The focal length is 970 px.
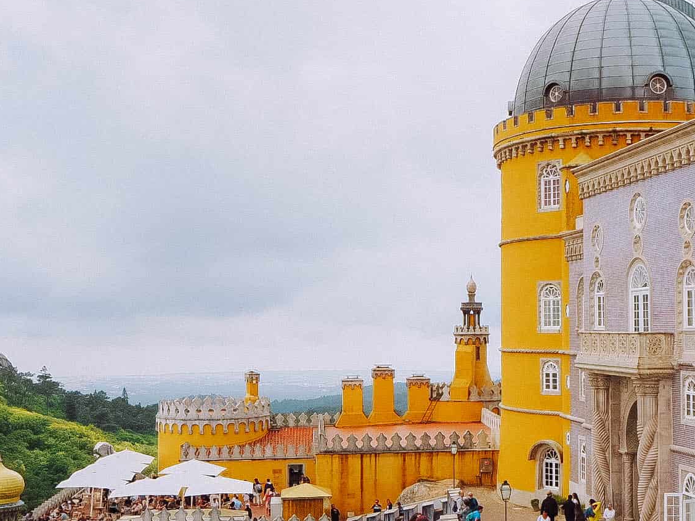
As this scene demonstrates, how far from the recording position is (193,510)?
31525 millimetres

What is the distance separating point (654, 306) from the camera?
79.2ft

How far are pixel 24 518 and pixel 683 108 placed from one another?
934 inches

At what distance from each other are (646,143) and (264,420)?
24.4 metres

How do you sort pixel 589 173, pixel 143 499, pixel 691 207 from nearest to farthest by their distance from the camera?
pixel 691 207
pixel 589 173
pixel 143 499

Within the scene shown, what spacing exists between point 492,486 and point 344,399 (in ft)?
29.3

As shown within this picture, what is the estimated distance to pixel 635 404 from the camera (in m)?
25.4

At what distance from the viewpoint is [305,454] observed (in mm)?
39768

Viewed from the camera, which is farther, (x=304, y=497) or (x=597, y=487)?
(x=304, y=497)

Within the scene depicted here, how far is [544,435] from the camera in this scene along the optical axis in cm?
3126

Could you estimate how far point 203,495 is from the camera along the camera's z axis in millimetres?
34038

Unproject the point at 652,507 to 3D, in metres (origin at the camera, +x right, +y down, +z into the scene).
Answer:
(7.45, 6.05, 23.26)

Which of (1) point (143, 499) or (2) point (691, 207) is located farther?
(1) point (143, 499)

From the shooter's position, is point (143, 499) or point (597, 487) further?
point (143, 499)

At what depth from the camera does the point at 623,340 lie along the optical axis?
24.1m

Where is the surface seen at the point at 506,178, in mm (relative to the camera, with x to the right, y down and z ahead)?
(5405, -2770, 32589)

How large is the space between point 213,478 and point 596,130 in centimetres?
1662

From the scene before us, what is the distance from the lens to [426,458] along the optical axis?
36698 mm

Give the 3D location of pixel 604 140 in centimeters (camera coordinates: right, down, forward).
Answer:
(796, -374, 2956)

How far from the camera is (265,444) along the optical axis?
4074cm

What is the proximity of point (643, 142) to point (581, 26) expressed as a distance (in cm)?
837

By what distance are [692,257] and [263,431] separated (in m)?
25.2

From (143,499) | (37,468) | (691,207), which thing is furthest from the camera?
(37,468)
